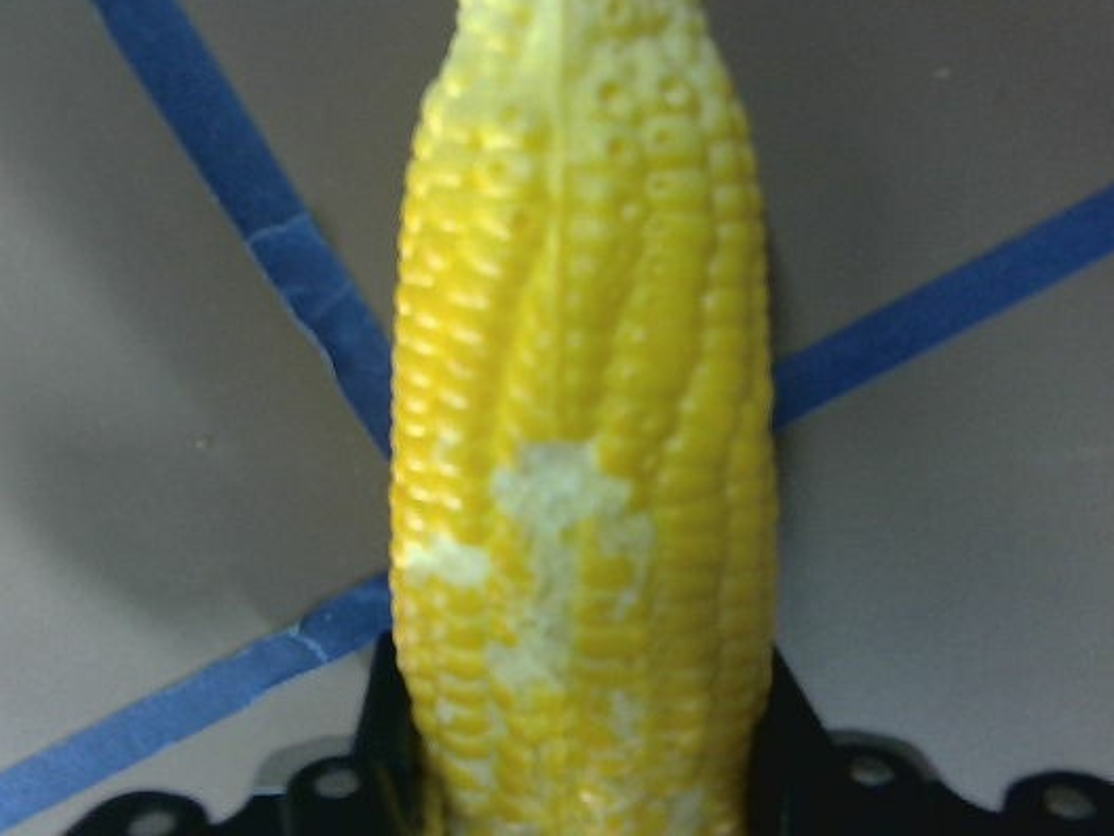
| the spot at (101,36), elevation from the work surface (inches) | 0 |
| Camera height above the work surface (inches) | 6 |
